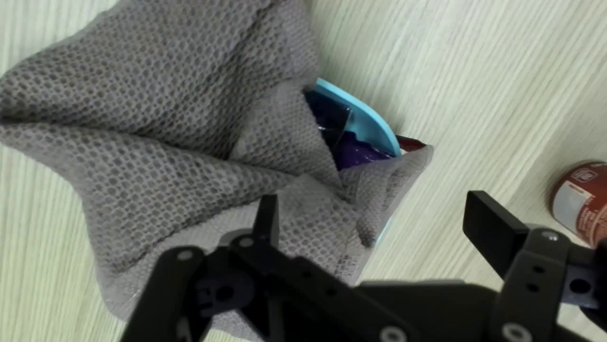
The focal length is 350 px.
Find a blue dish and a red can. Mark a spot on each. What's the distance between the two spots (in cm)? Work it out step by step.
Blue dish: at (369, 120), depth ~ 21.7 cm
Red can: at (583, 202), depth ~ 24.2 cm
Gap across the image ~ 16.3 cm
Depth gap = 24.2 - 21.7 = 2.5 cm
Total distance = sqrt(gap across the image**2 + depth gap**2) = sqrt(16.3**2 + 2.5**2) = 16.5 cm
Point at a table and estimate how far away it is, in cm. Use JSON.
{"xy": [474, 71], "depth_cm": 23.2}
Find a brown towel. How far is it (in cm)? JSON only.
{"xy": [189, 95], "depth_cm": 19.4}
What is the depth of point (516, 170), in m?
0.264
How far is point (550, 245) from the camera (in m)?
0.107
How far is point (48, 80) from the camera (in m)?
0.175
